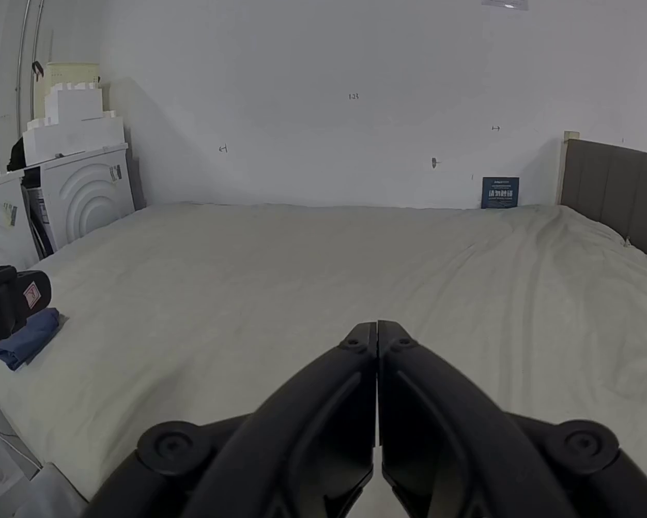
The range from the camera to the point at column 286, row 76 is 110 cm.
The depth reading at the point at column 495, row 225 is 85 cm.
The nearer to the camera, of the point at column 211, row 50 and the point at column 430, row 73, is the point at column 430, row 73.
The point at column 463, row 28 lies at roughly 84 cm from the camera.
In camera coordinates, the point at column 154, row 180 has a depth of 149 cm.
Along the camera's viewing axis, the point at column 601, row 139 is 85 cm out.
